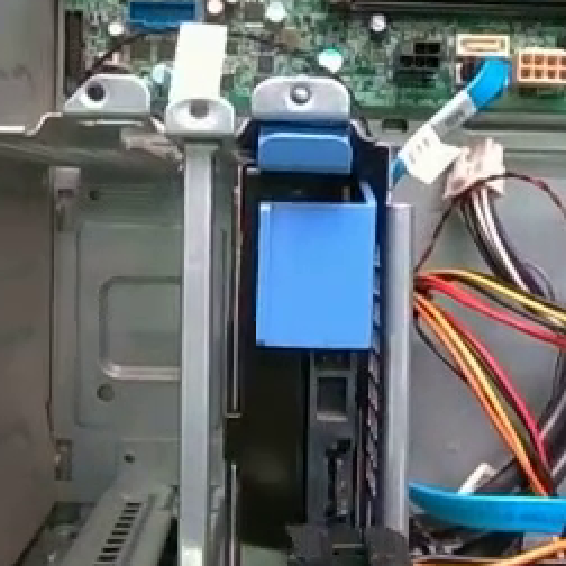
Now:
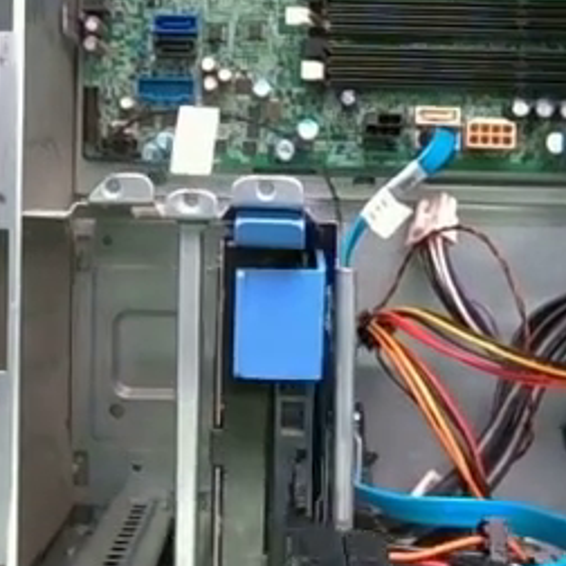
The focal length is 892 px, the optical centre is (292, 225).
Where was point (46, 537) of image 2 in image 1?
[21, 541]
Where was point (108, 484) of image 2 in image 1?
[96, 478]
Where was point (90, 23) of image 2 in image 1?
out of view
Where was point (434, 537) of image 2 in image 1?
[492, 543]
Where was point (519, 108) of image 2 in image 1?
out of view
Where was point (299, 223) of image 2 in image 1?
[344, 140]
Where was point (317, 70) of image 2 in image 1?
out of view
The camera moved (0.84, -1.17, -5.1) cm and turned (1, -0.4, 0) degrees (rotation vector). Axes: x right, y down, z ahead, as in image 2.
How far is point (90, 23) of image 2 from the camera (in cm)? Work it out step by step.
Same point in image 1: out of view, so can't triangulate
Depth by eye ≈ 33.6 cm
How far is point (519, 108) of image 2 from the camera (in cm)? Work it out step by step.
Same point in image 1: out of view, so can't triangulate
Depth by eye ≈ 33.8 cm
